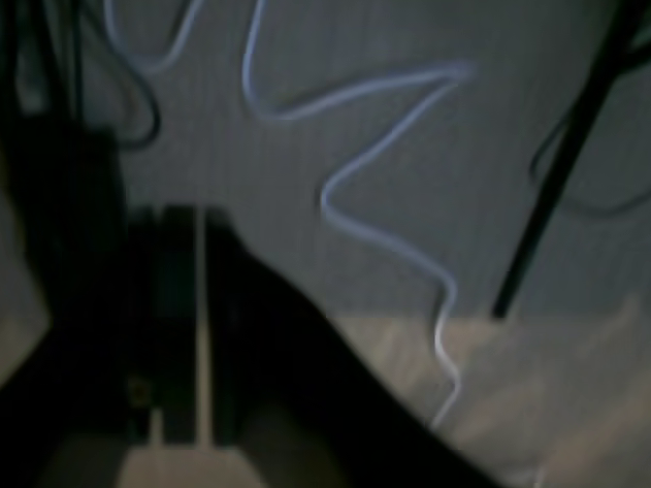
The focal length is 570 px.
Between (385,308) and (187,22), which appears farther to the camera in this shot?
(385,308)

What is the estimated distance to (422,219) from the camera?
741mm

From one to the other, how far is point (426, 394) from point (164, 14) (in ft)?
2.116

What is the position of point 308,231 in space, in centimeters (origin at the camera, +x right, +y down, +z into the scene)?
(-2.4, -1.5, 71.4)

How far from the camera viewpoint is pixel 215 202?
664 mm

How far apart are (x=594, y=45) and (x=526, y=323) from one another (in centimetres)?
36.5

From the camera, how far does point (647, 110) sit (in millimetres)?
737

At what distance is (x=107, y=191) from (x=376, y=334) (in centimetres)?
41.8

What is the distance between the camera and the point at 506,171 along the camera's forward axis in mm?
736

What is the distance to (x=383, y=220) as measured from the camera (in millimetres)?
730

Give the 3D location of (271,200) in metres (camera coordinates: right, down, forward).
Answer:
(-0.066, -0.051, 0.681)

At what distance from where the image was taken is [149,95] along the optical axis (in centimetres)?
58.6

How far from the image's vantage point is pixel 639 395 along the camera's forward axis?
99.1 cm

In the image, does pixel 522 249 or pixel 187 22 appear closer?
pixel 187 22

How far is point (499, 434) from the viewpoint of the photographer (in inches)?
38.33

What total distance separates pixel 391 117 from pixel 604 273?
387 millimetres

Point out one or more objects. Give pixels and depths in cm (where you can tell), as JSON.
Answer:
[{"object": "dim floor", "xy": [564, 418], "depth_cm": 98.3}, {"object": "loose white cord", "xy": [386, 144]}]
